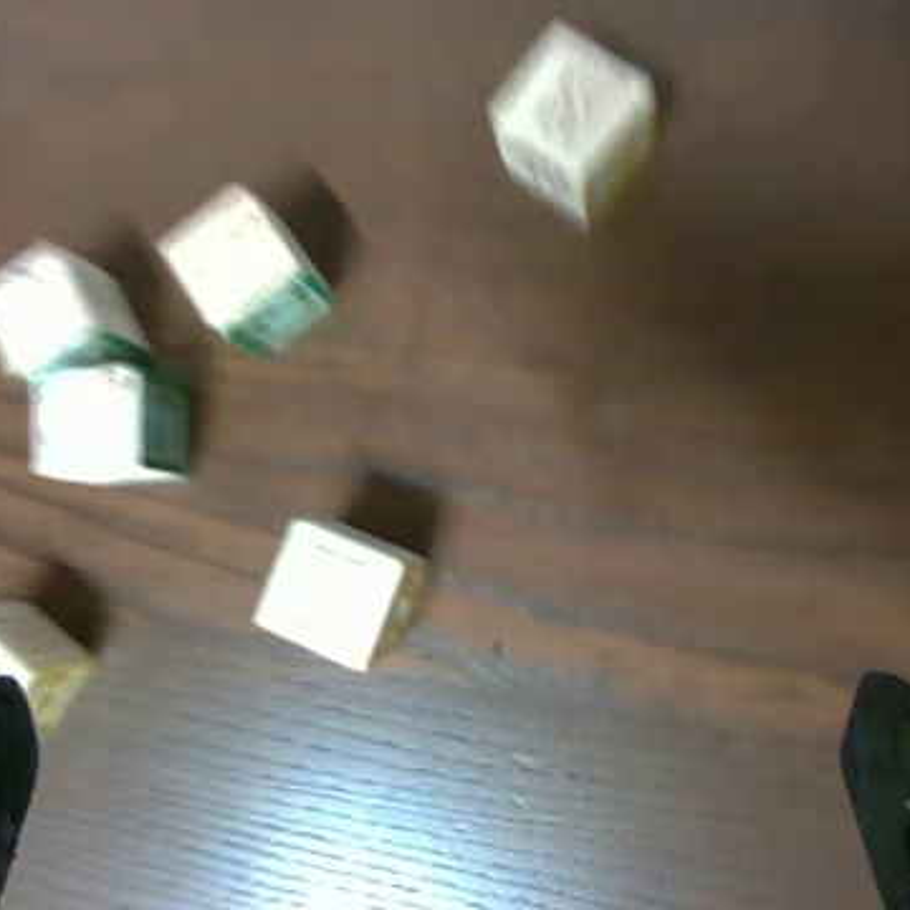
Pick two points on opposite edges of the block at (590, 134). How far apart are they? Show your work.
Actual span ≈ 4.4 cm
Endpoints: (510, 77), (638, 168)
Apparent span = sqrt((638 - 510)^2 + (168 - 77)^2) = 157 px
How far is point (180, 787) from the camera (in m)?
0.239
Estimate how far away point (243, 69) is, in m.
0.264
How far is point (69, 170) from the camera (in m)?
0.273
